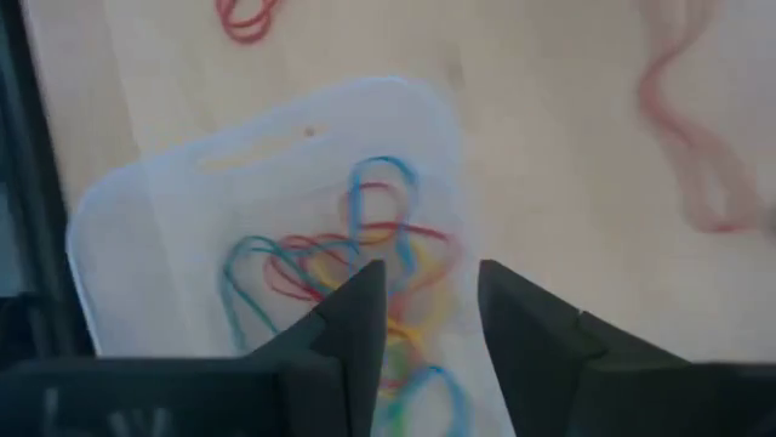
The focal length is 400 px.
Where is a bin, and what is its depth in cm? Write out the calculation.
Position in the image: (144, 193)
Edges: (86, 321), (471, 252)
Size in the image = sqrt((471 - 86)^2 + (321 - 252)^2) = 391 px
Physical size ≈ 20.9 cm
Depth = focal length * physical size / size in the image = 400 * 20.9 / 391 = 21.4 cm
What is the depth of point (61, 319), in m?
0.206
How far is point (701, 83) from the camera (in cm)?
21.7
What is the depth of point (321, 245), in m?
0.208
